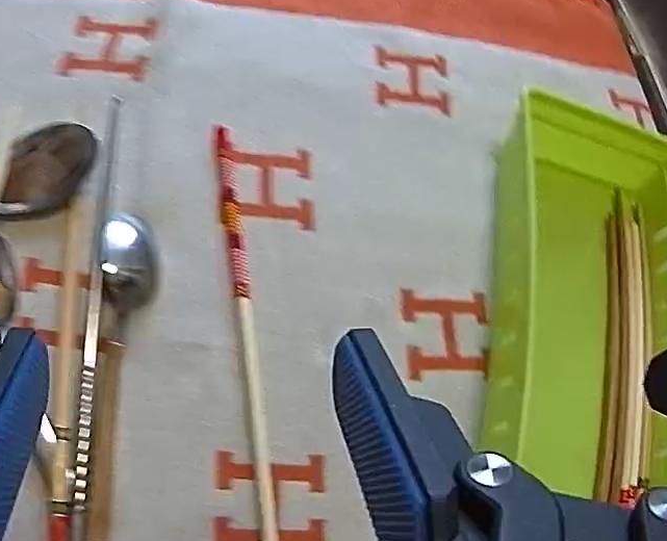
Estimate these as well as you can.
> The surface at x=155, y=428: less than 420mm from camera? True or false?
True
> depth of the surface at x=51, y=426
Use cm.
23.8cm
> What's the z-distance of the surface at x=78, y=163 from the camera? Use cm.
27.3cm
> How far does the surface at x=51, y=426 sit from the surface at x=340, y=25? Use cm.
27.2cm
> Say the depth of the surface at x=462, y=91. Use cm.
36.7cm
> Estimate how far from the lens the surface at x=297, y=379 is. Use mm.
277mm
